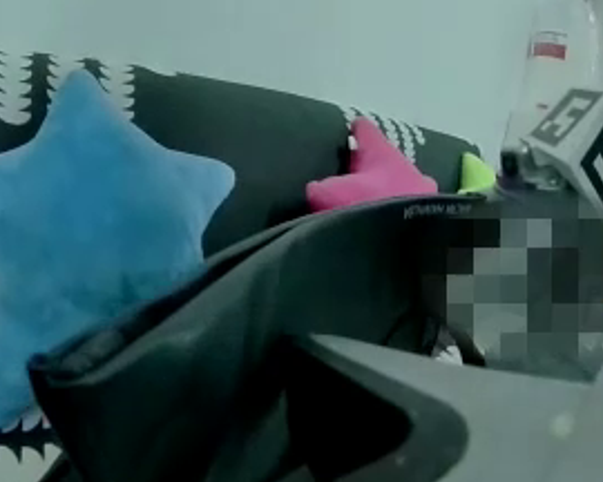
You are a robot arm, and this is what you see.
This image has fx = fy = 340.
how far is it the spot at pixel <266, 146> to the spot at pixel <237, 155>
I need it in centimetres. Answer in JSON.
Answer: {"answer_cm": 5.6}
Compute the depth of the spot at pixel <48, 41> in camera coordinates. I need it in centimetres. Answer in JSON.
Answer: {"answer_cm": 28.7}
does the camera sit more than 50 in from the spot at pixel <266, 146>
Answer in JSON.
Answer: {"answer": false}
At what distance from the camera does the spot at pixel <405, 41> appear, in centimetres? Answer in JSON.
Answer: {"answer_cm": 74.4}
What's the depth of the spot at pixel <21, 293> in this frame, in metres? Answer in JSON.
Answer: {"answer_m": 0.183}
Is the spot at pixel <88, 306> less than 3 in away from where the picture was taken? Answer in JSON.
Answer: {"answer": false}
